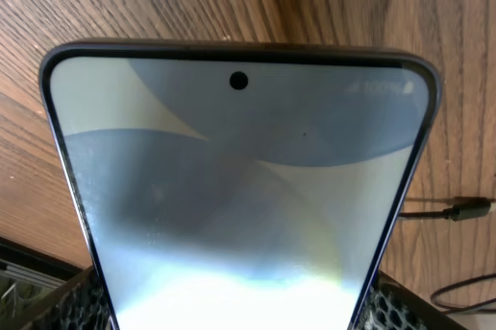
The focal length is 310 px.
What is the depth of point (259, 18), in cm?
10.8
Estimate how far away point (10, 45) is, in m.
0.124
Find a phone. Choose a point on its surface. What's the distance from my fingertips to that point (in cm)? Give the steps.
Where the fingertips would meet: pixel (237, 283), depth ≈ 9.5 cm
Phone: pixel (240, 148), depth ≈ 6.5 cm
Forward = object depth - fingertip depth = 6.5 - 9.5 = -3.0 cm
Right of the fingertips ≈ 0.1 cm
Down from the fingertips ≈ -3.9 cm
Total distance = √(forward² + right² + down²) = √((-3.0)² + 0.1² + (-3.9)²) = 4.9 cm
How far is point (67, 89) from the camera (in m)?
0.061
